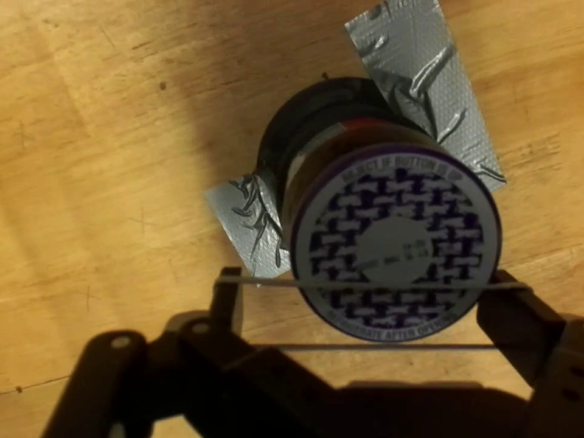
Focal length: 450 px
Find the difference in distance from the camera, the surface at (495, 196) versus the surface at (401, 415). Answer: Approximately 195 mm.
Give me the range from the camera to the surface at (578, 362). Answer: Approximately 97 mm.
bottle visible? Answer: Yes.
